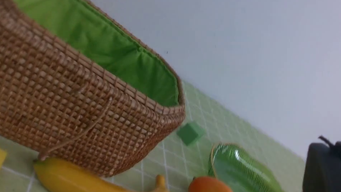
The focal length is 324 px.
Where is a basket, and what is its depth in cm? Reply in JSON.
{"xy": [61, 93], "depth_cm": 32.4}
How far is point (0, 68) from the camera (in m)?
0.301
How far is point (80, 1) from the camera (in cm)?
42.9
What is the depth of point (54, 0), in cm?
40.1
